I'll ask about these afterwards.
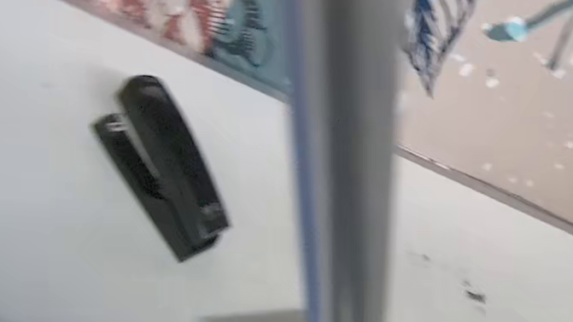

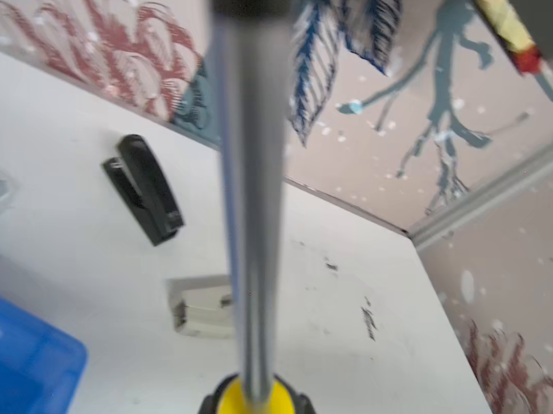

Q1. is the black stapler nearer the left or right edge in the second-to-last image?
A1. left

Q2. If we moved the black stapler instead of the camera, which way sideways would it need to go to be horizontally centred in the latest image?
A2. right

